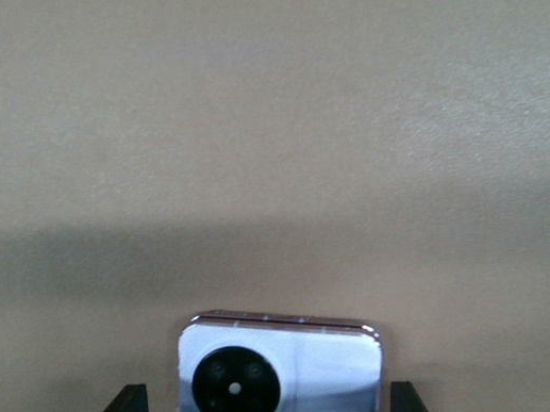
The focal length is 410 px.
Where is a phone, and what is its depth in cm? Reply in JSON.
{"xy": [279, 392], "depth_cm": 14.2}
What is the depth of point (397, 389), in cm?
14.2
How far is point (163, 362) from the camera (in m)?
0.16
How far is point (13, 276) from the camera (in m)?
0.16
